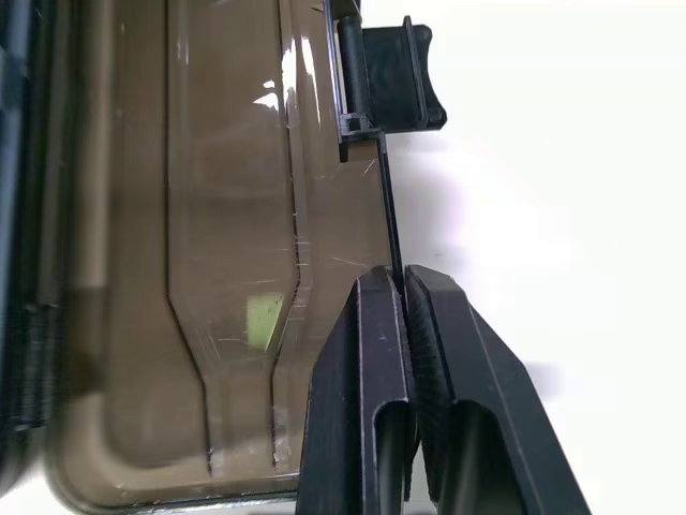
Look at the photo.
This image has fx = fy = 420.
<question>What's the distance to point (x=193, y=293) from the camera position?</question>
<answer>11.4 centimetres</answer>
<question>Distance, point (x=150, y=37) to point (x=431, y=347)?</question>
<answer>13.1 centimetres</answer>
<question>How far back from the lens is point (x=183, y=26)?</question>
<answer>13.7 centimetres</answer>
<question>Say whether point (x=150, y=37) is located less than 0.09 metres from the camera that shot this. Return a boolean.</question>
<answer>false</answer>
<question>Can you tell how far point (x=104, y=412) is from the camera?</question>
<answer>10.3 centimetres</answer>
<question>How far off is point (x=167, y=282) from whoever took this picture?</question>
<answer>11.4 centimetres</answer>
